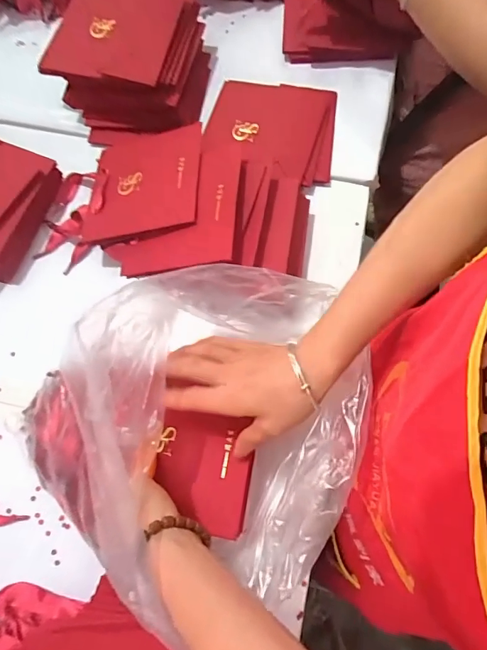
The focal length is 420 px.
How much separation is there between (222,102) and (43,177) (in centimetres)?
23.8

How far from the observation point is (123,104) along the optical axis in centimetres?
51.8

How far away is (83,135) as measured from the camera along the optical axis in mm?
561

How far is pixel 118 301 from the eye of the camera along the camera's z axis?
307mm

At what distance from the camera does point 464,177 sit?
278mm

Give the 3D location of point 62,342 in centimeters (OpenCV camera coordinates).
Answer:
(-21.0, 2.0, 49.9)

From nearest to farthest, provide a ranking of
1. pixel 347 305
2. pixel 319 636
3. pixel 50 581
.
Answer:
pixel 347 305 < pixel 50 581 < pixel 319 636

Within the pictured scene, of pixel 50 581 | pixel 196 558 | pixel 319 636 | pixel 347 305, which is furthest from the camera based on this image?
pixel 319 636

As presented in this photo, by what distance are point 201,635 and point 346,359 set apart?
0.638ft

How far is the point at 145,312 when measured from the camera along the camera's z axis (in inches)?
12.74

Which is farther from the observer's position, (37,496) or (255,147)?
(255,147)

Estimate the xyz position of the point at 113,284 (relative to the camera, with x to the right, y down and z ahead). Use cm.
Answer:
(-15.6, -5.0, 51.2)

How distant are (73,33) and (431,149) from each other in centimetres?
50.8

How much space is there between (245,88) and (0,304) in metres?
0.412

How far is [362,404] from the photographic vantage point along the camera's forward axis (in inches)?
13.42

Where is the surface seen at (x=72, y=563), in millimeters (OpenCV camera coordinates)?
(-165, 231, 424)

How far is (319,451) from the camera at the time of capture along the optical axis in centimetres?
33.4

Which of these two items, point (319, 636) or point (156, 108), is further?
point (319, 636)

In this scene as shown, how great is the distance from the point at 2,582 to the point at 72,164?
48.8 cm

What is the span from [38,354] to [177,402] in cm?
22.7

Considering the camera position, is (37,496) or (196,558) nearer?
(196,558)

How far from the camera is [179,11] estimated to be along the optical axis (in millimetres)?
501

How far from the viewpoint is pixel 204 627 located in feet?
0.807
